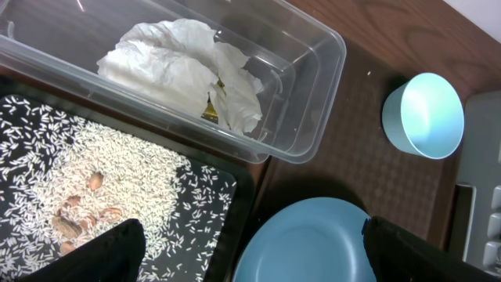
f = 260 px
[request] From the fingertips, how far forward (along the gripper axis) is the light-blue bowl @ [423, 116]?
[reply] 0.298 m
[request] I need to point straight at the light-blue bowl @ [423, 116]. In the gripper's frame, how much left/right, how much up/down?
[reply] right by 0.266 m, down by 0.064 m
